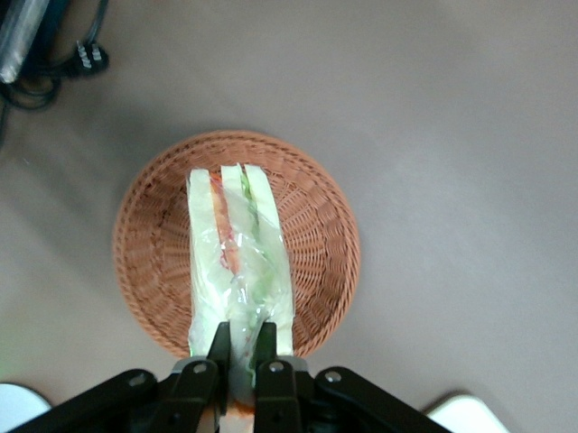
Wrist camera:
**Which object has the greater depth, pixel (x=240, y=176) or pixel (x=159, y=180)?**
pixel (x=159, y=180)

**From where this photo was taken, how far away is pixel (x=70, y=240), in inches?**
about 18.8in

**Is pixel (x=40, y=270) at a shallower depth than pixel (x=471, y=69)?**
no

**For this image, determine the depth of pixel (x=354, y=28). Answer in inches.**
about 16.3in

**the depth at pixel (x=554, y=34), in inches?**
about 16.0in

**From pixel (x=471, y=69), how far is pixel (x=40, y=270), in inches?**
about 24.5in

